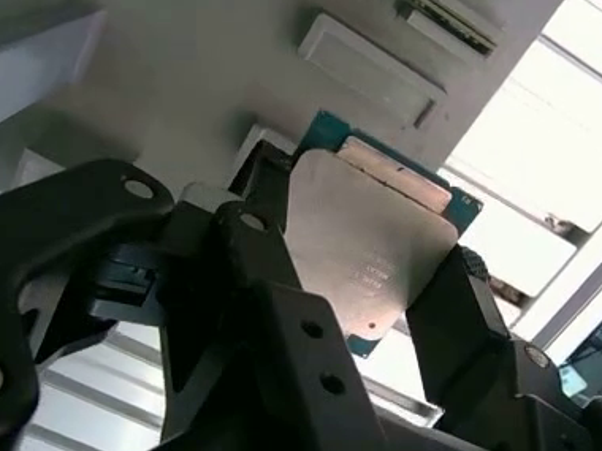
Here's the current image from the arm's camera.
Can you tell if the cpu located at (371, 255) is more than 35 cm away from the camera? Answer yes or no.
No.

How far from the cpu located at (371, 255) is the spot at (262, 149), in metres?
0.036 m.

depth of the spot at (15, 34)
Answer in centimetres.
18.2 cm.

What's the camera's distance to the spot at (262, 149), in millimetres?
148 mm.

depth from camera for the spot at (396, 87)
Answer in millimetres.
235 mm.

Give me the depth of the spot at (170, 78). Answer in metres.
0.248 m.

